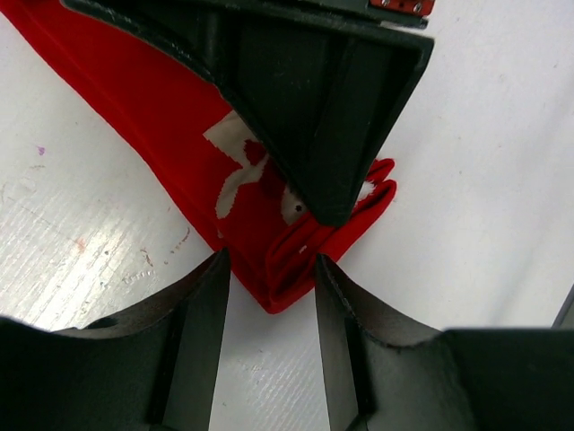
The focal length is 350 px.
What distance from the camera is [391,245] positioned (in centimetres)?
18.6

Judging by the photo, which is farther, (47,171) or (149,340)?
(47,171)

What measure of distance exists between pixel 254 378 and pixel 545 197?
0.663 ft

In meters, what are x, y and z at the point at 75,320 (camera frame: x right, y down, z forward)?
(-0.089, 0.043, 0.148)

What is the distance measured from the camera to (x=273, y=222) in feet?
0.538

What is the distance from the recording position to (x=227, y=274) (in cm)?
14.0

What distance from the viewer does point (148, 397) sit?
0.212 feet

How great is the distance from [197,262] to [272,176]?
52 mm

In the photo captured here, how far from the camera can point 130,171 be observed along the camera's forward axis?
15.2 centimetres

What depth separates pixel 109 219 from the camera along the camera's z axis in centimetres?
15.0

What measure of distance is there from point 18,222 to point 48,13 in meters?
0.085

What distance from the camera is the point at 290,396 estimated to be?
173 mm

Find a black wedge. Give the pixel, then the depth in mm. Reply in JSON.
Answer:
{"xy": [331, 117], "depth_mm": 116}

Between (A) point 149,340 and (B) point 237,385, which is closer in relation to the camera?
(A) point 149,340

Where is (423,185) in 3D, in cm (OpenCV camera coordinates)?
(7.5, -1.8, 19.1)

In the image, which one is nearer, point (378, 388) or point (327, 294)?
point (378, 388)

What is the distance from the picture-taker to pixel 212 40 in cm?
9.5

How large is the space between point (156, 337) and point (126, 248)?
97mm
